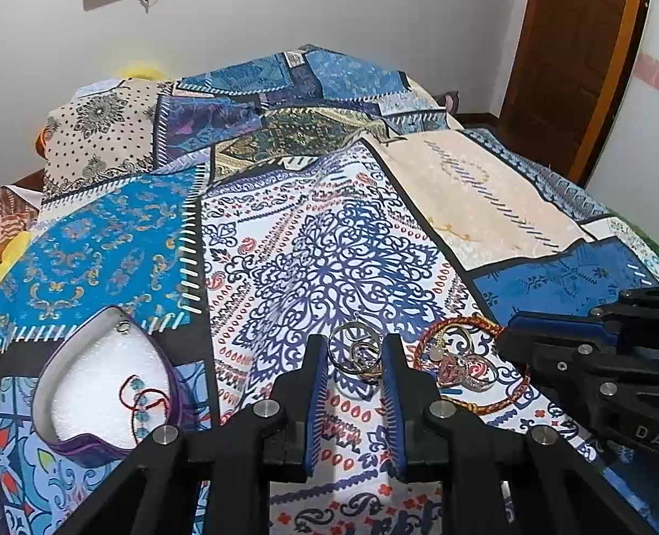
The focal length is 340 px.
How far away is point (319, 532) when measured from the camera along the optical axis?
0.095 m

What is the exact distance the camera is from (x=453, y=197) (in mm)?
272

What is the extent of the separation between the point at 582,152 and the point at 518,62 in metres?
1.099

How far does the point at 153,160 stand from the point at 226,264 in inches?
13.35

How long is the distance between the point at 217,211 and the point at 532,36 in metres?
2.155

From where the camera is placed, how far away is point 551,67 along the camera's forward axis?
4.398 ft

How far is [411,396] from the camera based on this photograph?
3.42 inches

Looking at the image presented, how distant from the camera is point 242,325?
210 mm

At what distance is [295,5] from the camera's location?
109.8 centimetres

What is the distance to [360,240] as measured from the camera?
0.666ft

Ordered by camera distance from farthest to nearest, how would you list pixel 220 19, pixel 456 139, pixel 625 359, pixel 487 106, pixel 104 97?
pixel 487 106
pixel 220 19
pixel 104 97
pixel 456 139
pixel 625 359

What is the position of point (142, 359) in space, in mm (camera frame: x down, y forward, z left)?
(53, 168, 109)

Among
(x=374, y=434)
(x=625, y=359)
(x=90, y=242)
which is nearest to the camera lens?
(x=625, y=359)

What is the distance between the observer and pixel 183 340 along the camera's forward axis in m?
0.204

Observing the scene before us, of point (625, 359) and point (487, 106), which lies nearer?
point (625, 359)

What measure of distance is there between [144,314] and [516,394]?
0.235 m

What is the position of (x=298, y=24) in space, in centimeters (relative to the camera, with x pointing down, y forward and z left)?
(-104.7, 117.4, 15.5)

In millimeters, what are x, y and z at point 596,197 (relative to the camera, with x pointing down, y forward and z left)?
(-264, 949, -999)

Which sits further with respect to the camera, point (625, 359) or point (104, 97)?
point (104, 97)

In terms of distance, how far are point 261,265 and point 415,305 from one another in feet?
0.389

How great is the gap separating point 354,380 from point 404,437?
0.075 metres

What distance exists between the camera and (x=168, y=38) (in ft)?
3.268

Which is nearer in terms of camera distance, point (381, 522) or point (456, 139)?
point (381, 522)
